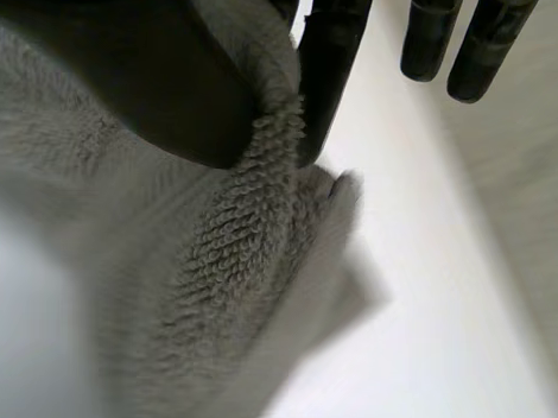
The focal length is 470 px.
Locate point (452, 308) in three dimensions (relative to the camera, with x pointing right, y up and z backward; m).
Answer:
(0.196, -0.111, -0.524)

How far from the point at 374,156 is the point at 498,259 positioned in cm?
23.4

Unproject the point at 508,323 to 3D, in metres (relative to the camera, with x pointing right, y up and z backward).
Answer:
(0.301, -0.150, -0.608)

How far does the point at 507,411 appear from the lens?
1.638 feet

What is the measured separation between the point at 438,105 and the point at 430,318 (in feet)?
1.249

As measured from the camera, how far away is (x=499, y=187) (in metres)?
0.642

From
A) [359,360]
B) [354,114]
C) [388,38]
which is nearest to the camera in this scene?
[359,360]

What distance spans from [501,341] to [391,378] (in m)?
0.260

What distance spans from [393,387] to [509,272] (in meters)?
0.324

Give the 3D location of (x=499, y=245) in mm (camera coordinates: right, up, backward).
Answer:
(300, -49, -632)

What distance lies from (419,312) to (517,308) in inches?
8.62

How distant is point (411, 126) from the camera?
2.297 feet

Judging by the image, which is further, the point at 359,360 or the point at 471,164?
the point at 471,164

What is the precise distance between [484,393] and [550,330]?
0.513 feet

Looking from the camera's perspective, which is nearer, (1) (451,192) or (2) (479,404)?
(2) (479,404)

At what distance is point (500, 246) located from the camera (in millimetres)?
631

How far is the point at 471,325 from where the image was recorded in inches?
21.11

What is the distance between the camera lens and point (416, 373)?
41.5 centimetres

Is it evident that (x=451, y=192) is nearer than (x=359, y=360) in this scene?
No

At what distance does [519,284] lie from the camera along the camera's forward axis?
0.607 m

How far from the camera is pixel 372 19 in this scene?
0.806 metres

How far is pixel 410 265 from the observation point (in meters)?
0.500

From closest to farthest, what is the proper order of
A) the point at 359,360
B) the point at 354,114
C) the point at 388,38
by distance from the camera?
the point at 359,360 < the point at 354,114 < the point at 388,38
